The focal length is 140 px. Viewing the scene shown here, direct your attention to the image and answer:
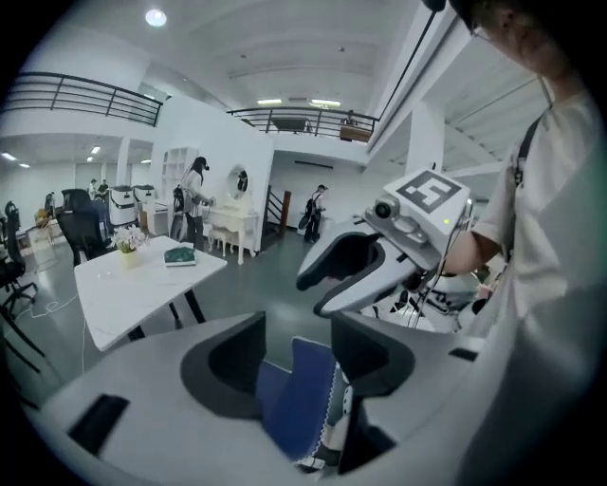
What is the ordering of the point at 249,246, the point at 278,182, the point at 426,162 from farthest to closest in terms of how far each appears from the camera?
1. the point at 278,182
2. the point at 249,246
3. the point at 426,162

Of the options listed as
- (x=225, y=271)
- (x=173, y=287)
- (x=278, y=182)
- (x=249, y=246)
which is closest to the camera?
(x=173, y=287)

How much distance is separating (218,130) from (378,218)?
316.7 cm

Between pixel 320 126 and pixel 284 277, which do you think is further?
pixel 320 126

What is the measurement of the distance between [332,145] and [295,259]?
2.874 m

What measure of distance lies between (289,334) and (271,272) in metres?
1.104

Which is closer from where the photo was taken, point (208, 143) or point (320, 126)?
point (208, 143)

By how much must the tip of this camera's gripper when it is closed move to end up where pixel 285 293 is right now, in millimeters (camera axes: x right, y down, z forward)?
(-221, 604, 1692)

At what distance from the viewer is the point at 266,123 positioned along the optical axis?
11.476 feet

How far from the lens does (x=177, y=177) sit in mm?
2205

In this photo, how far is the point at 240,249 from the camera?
84.26 inches

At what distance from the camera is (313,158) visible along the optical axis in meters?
3.921

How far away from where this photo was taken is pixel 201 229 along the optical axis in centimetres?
196.7

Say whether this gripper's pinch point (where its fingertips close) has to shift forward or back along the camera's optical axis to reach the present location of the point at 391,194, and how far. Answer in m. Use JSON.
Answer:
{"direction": "forward", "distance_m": 0.041}

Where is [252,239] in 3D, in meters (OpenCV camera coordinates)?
(-0.887, -0.068, 2.483)

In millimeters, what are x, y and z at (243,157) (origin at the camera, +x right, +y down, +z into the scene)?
(-994, -1458, 2099)

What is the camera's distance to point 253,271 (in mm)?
2118

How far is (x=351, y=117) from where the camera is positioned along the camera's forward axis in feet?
9.991

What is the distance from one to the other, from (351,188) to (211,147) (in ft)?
12.210

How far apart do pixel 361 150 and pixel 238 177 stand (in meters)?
2.941

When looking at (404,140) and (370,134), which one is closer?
(404,140)

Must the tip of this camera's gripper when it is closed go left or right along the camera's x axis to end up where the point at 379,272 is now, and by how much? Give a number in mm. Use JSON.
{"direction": "right", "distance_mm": 62}

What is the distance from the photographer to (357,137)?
303.8 cm

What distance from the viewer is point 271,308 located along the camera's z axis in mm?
1513

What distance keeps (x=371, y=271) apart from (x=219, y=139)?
3.106 meters

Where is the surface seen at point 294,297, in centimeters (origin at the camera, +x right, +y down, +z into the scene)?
(-10.0, 69.2, 175.9)

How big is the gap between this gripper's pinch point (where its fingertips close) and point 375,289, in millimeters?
55
